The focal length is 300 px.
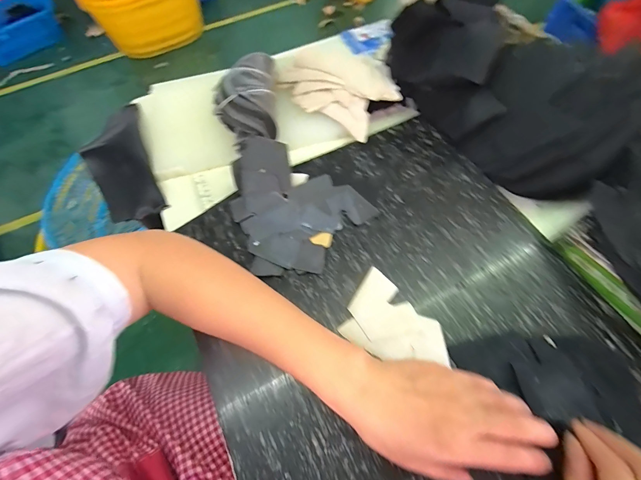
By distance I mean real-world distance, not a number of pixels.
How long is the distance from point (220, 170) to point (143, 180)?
4.12 inches

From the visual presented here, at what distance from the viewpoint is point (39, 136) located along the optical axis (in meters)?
1.586

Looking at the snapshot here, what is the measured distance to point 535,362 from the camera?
281 mm

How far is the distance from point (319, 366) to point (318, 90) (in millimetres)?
393

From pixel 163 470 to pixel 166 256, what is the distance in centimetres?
27.7

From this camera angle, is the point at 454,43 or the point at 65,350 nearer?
the point at 65,350

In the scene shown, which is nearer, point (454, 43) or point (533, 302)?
point (533, 302)

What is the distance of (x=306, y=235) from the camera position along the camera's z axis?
0.361m

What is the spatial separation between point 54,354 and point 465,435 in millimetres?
280

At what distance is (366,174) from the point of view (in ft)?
1.334

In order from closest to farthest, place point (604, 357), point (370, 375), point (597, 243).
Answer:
point (370, 375), point (604, 357), point (597, 243)

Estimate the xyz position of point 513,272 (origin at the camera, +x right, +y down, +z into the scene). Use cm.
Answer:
(21.0, 3.6, 33.0)

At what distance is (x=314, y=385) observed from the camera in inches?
9.66

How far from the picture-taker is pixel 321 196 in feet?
1.255

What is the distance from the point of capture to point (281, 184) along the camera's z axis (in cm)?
37.9

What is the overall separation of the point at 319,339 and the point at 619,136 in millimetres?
365

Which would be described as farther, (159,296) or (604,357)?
(604,357)

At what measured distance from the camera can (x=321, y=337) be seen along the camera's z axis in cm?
25.4

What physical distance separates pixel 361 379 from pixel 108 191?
391 millimetres

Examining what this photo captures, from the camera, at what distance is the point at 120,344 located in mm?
1055

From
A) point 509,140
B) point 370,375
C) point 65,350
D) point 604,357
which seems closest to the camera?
point 65,350

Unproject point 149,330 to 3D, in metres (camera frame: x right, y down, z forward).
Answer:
(-0.620, 0.327, 1.097)

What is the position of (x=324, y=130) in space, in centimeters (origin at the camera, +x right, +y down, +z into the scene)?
(0.7, -16.6, 45.9)
